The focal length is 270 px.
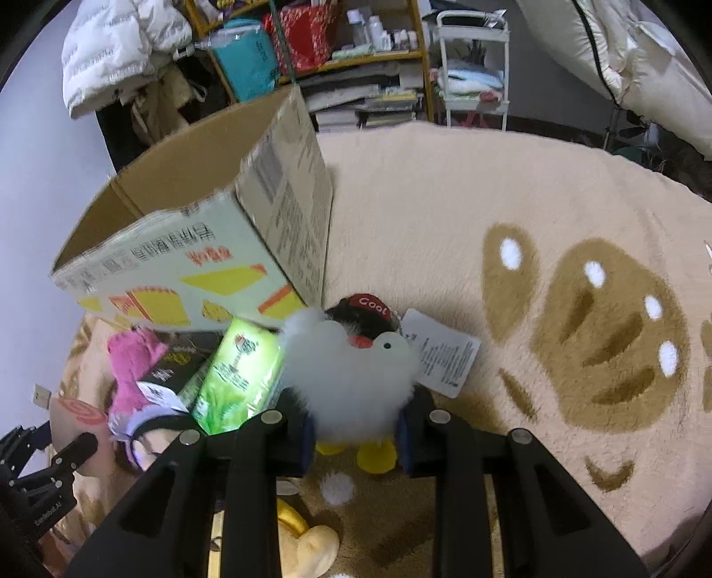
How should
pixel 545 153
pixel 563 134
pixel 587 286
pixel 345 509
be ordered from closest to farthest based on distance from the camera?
pixel 345 509 → pixel 587 286 → pixel 545 153 → pixel 563 134

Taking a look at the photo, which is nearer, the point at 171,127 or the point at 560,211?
the point at 560,211

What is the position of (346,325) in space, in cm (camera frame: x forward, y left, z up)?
(10.1, 0.3, -1.1)

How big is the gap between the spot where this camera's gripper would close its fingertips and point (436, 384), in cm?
5.2

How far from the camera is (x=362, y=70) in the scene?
0.700 meters

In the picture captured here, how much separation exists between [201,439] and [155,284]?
114mm

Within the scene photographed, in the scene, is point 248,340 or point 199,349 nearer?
point 248,340

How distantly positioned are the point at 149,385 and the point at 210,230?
114 mm

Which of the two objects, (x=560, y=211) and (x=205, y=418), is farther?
(x=560, y=211)

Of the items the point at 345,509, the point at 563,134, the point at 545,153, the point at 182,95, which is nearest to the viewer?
the point at 345,509

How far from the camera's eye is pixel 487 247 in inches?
7.32

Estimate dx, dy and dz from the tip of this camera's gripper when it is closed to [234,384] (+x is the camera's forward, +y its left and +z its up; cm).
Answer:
(0.5, 6.7, -1.2)

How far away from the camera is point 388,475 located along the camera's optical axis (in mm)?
128

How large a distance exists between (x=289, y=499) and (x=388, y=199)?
0.799 feet

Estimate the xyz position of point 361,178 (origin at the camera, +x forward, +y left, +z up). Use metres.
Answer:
(0.258, -0.006, 0.117)

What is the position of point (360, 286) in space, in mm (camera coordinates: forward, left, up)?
(192, -4, 6)

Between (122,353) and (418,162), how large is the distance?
1.070 feet

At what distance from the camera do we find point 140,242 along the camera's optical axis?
0.100m

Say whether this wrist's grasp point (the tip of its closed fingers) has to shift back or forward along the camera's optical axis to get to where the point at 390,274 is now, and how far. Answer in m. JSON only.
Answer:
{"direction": "forward", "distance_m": 0.063}

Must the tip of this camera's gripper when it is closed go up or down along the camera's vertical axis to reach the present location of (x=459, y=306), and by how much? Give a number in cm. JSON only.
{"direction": "up", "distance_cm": 2.9}

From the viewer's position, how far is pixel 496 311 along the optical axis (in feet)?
0.529

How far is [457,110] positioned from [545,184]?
61.0cm

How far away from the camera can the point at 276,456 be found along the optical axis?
6.3 centimetres

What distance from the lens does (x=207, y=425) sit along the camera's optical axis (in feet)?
0.424

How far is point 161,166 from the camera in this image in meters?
0.203

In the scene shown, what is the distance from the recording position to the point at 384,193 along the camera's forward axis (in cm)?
23.8

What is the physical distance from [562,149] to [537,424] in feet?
1.080
